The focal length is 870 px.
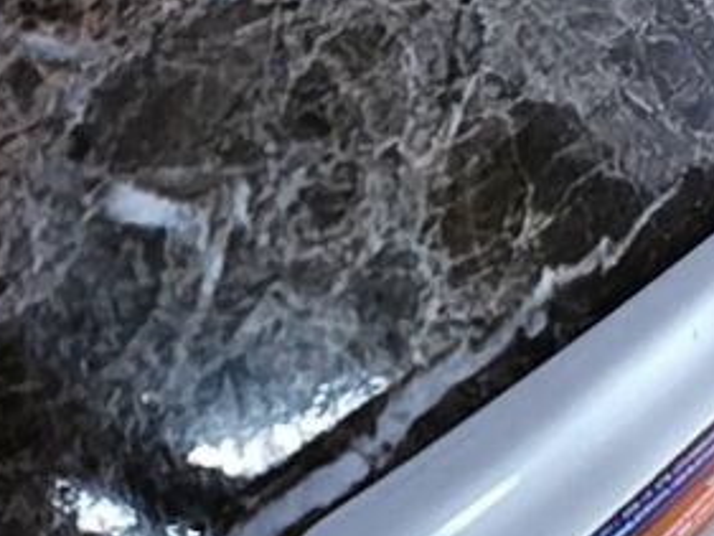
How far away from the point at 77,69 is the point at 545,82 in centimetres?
6.3

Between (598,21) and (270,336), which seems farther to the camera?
(598,21)

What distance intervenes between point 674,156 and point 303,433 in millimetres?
76

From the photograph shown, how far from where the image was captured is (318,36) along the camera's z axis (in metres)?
0.092

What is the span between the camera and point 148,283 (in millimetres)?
85

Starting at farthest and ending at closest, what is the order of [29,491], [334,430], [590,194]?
[590,194], [334,430], [29,491]

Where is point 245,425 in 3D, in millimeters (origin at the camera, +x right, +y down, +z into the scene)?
(-12, 17, 94)

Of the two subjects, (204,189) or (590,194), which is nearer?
(204,189)

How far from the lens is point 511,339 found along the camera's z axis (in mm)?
116

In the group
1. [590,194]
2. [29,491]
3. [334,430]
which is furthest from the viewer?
[590,194]

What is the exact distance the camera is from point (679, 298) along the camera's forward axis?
0.119 metres

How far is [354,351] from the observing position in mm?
101

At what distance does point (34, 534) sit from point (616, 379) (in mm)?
72

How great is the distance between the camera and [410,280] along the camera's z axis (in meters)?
0.105

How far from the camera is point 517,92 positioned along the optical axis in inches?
4.33

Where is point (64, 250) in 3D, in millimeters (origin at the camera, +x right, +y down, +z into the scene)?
(-28, -2, 79)

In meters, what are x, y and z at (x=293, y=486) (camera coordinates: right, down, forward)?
(-0.007, 0.025, 0.099)

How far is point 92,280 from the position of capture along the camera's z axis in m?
0.081

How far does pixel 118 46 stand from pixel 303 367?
0.133 ft

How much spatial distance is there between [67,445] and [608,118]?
0.282 feet

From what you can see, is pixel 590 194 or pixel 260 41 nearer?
pixel 260 41

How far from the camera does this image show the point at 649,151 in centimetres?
12.9

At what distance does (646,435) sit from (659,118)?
0.051m
